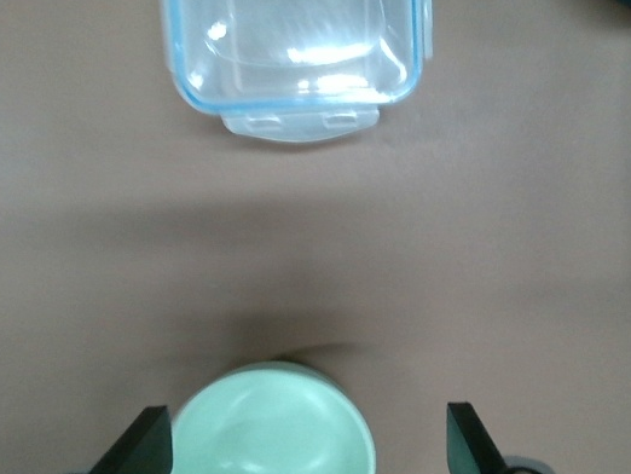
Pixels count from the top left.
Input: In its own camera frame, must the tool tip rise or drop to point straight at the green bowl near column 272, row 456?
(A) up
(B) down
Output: B
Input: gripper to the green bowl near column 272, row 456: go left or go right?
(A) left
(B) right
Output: A
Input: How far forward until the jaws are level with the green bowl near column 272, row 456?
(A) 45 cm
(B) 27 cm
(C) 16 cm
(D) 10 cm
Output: C
